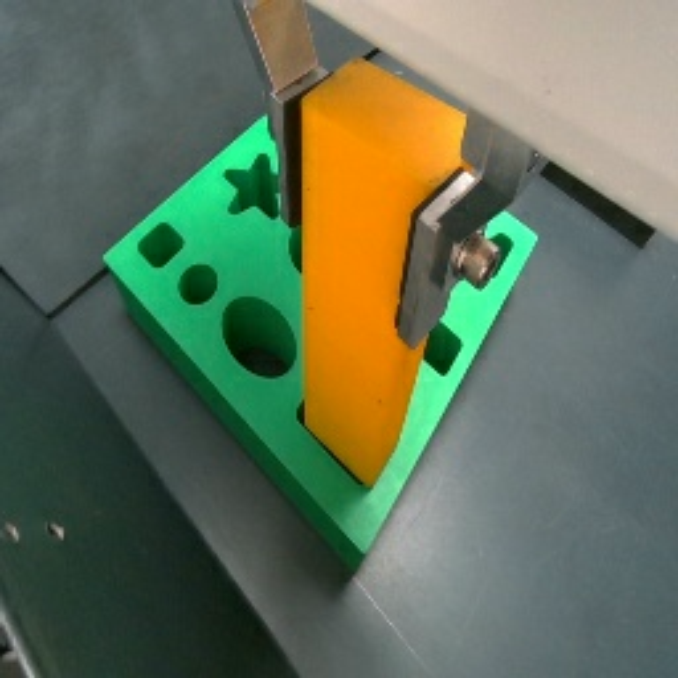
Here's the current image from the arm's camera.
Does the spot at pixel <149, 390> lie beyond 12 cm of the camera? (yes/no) yes
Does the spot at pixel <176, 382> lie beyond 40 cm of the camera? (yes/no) no
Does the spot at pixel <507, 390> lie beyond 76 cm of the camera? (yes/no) no
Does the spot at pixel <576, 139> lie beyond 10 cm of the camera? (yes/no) no
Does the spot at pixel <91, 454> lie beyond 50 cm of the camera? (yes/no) no
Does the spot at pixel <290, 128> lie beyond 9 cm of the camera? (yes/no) yes
